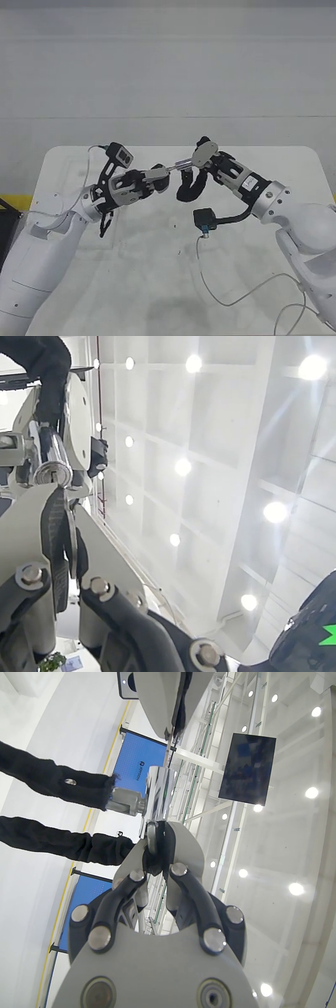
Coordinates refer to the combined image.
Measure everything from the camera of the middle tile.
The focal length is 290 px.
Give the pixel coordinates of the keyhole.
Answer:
(54, 472)

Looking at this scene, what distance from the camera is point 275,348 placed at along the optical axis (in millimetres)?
3237

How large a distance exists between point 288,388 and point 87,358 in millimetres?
4008

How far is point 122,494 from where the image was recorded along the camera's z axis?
598.7 cm

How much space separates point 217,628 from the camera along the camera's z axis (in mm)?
4677

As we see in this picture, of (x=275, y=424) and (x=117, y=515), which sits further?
(x=117, y=515)

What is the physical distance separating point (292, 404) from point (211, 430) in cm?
89.2

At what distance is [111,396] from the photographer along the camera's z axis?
5.60m

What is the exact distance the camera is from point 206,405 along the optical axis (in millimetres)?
3990

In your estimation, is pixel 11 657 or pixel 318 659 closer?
pixel 11 657

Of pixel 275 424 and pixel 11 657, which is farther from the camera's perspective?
pixel 275 424

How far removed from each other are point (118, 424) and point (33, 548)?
5.77 m

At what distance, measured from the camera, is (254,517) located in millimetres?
3920

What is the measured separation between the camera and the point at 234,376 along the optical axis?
3.62 metres

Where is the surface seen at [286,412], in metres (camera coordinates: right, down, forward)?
(1.195, -0.954, 3.532)

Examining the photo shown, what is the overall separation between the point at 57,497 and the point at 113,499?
625.8 cm

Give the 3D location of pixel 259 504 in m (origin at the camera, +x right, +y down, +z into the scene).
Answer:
(1.043, 0.010, 3.902)

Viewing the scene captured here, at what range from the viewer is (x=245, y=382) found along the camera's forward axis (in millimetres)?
3533
